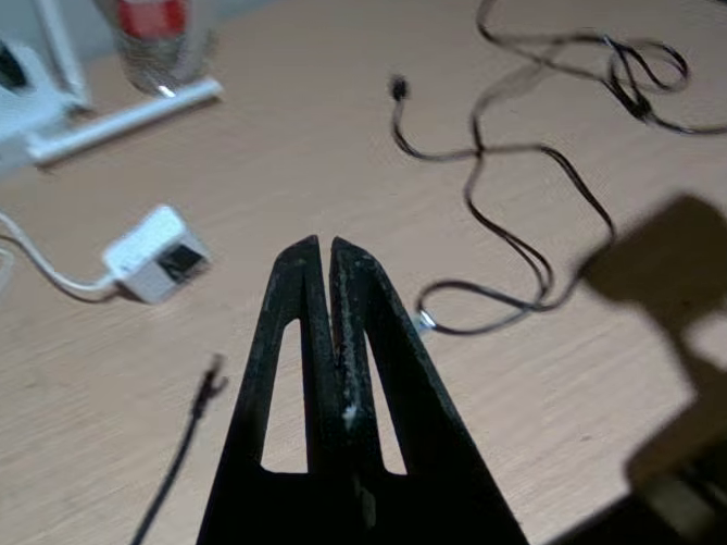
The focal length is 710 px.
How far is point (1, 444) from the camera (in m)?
0.45
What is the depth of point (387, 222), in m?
0.56
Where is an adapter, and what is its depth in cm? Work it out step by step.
Location: (154, 254)
Edge pixels: (119, 288), (189, 231)
Apparent size = √((189 - 119)² + (288 - 231)²) = 90 px
Actual size ≈ 6.3 cm
Distance = focal length · actual size / apparent size = 710 · 6.3 / 90 = 49.7 cm
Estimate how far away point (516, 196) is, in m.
0.58
